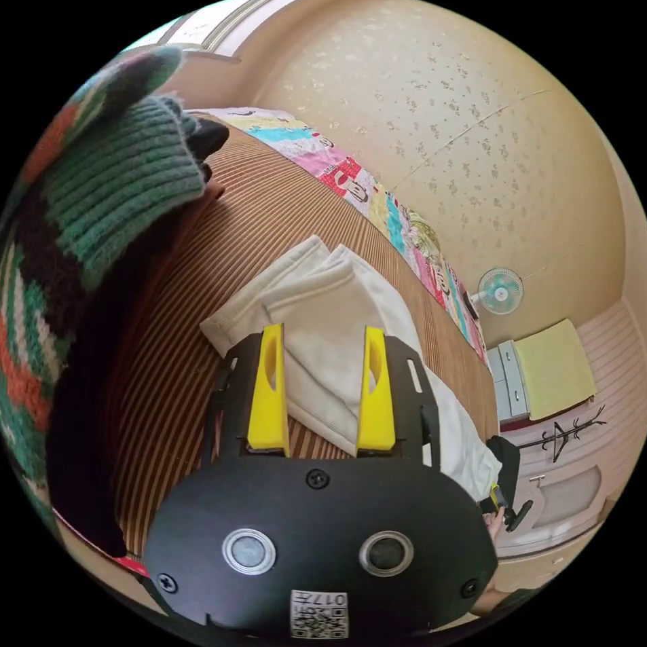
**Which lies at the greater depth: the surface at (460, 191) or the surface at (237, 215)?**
surface at (460, 191)

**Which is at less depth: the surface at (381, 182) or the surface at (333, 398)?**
surface at (333, 398)

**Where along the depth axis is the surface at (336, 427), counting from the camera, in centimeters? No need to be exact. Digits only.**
22

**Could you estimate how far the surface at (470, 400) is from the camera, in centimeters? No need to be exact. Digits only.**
60

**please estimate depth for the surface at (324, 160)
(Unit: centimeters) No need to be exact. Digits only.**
66

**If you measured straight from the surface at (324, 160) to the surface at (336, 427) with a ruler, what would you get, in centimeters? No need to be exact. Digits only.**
95

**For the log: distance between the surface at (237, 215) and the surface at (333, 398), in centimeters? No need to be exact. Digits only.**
32

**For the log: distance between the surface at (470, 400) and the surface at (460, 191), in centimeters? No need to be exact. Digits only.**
133

